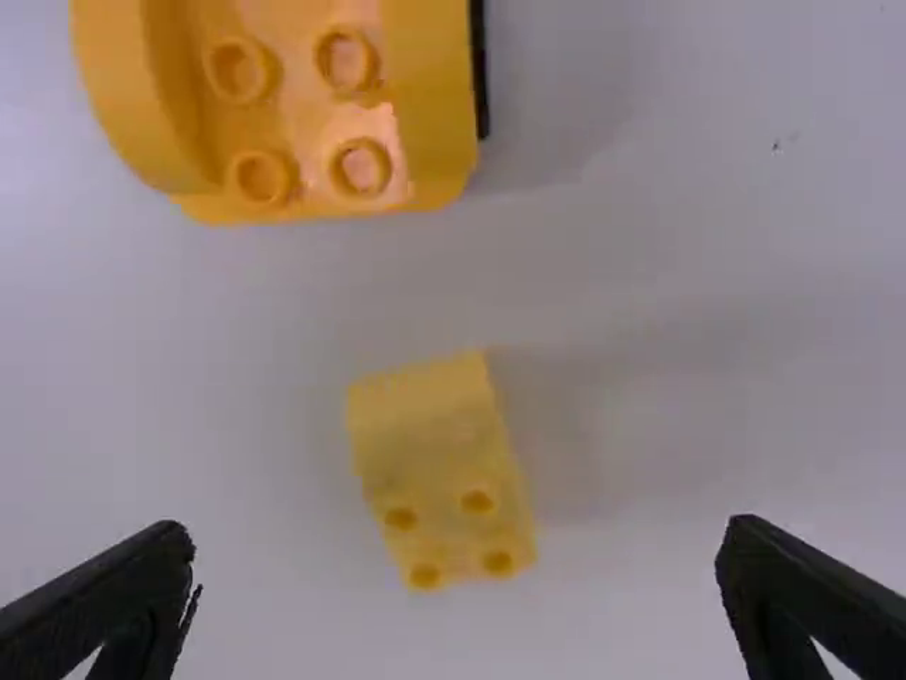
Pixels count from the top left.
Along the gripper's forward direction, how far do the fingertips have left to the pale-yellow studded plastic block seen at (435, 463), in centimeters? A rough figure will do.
roughly 2 cm
